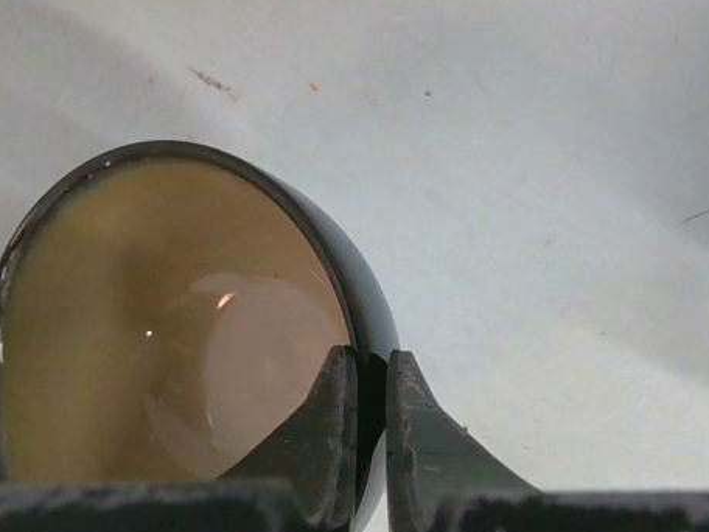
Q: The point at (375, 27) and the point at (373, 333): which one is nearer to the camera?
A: The point at (373, 333).
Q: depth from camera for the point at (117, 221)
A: Around 18.0 cm.
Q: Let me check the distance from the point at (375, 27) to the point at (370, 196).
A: Around 6.3 cm.
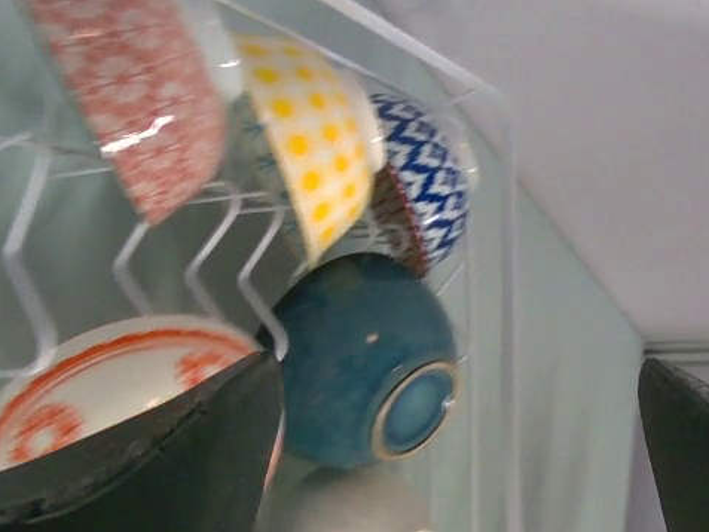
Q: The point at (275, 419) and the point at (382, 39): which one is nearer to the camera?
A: The point at (275, 419).
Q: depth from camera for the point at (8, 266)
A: Around 30.5 cm.
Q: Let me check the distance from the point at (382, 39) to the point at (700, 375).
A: Around 67.9 cm.
